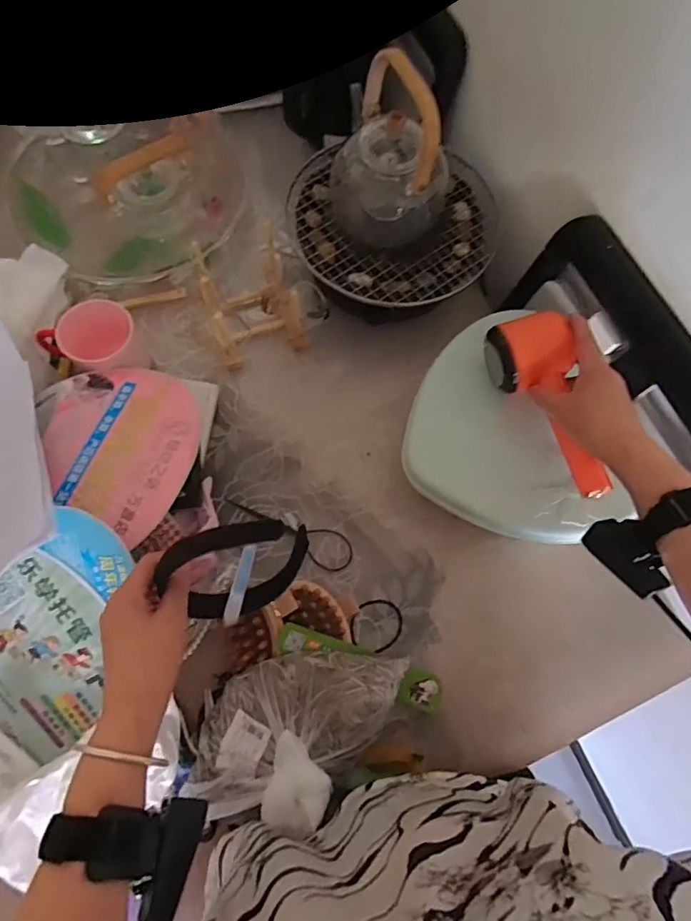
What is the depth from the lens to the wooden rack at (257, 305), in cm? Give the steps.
Edge pixels: (196, 246), (234, 369)
Physical span parallel to the image plane ~ 16.6 cm
Span in the image = sqrt((234 - 196)**2 + (369 - 246)**2) = 129 px
Focal length ~ 510 px
Distance = focal length * physical span / span in the image = 510 * 16.6 / 129 = 65.6 cm
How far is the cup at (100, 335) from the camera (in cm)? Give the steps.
Edge pixels: (35, 340), (137, 331)
Physical span parallel to the image plane ~ 12.2 cm
Span in the image = sqrt((137 - 35)**2 + (340 - 331)**2) = 102 px
Distance = focal length * physical span / span in the image = 510 * 12.2 / 102 = 61.0 cm
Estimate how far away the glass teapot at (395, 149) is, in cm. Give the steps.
Edge pixels: (418, 71), (351, 244)
Physical span parallel to the image plane ~ 20.8 cm
Span in the image = sqrt((418 - 351)**2 + (244 - 71)**2) = 186 px
Distance = focal length * physical span / span in the image = 510 * 20.8 / 186 = 57.0 cm
